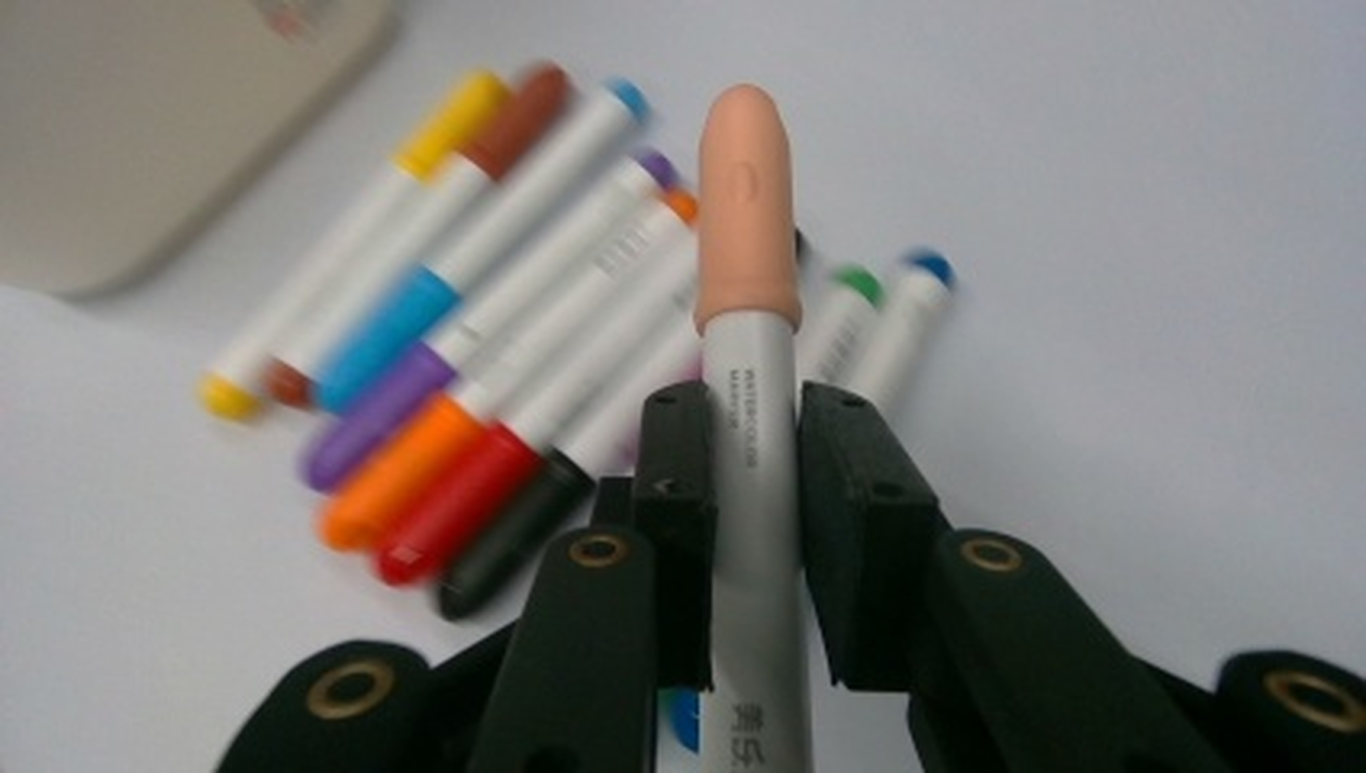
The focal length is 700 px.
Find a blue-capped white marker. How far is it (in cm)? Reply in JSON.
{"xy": [610, 117], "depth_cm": 22.2}
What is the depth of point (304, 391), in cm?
19.6
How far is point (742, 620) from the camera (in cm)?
8.4
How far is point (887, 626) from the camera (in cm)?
7.3
